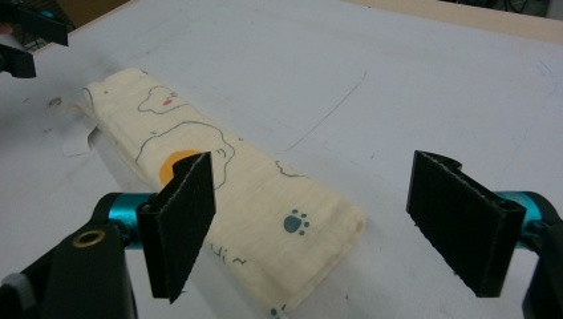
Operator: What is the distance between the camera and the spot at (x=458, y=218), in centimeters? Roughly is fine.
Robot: 8cm
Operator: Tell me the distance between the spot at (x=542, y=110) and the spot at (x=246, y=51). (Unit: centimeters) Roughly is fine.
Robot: 28cm
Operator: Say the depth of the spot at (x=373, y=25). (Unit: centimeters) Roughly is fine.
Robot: 32cm
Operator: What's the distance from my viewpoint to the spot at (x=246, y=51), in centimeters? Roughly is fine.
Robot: 33cm
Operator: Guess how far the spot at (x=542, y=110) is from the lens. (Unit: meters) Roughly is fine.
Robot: 0.21m
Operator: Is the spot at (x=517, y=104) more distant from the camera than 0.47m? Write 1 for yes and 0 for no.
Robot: 0
